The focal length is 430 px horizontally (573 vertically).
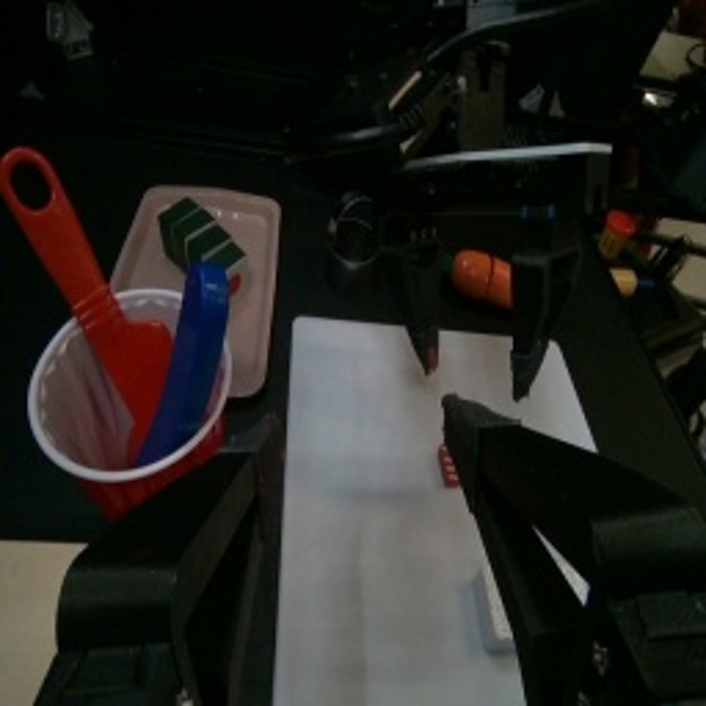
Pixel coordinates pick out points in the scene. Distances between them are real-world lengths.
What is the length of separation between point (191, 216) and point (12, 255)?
0.554 ft

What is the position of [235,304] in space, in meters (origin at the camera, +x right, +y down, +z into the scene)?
(-0.111, -0.036, 0.406)

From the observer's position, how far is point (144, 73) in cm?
60.8

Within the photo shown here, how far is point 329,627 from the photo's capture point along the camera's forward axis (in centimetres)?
27.7

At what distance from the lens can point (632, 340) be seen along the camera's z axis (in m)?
0.471

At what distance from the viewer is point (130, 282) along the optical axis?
40.3cm

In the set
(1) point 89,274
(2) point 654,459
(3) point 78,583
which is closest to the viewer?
(3) point 78,583

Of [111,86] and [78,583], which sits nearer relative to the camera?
[78,583]

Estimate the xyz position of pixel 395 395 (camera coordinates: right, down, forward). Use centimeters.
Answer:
(3.6, 2.6, 37.8)

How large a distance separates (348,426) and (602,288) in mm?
353

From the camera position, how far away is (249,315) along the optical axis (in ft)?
1.321

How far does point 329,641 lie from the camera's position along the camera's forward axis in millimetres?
273

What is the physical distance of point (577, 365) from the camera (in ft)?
1.435

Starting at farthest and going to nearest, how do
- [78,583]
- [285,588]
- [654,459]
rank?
[654,459] → [285,588] → [78,583]

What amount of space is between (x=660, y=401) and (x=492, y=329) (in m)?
0.176

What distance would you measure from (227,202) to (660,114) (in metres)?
0.672

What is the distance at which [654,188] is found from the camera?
0.647 m

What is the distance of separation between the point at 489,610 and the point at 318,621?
0.111 metres

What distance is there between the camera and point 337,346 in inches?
15.65

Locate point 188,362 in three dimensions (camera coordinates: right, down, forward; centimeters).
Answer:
(-7.7, 0.2, 20.1)

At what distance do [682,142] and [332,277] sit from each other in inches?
21.88

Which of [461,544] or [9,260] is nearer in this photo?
[461,544]

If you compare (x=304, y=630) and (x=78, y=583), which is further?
(x=304, y=630)
